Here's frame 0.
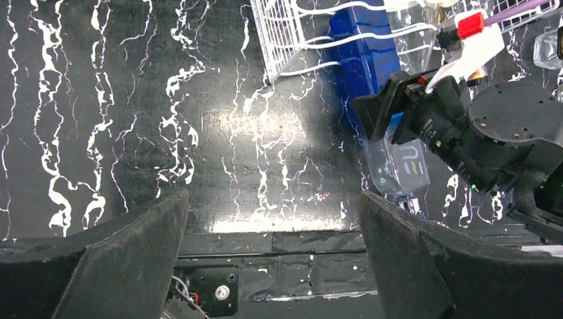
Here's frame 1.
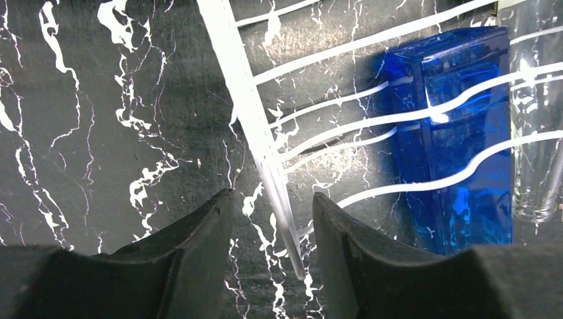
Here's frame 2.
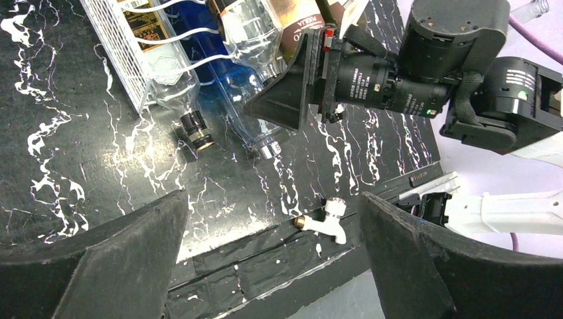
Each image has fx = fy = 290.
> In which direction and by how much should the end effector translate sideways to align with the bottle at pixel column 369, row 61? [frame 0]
12.8 centimetres to the right.
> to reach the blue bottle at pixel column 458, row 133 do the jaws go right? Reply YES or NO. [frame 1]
YES.
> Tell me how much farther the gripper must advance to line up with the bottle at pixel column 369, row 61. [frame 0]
Approx. 26.9 centimetres.
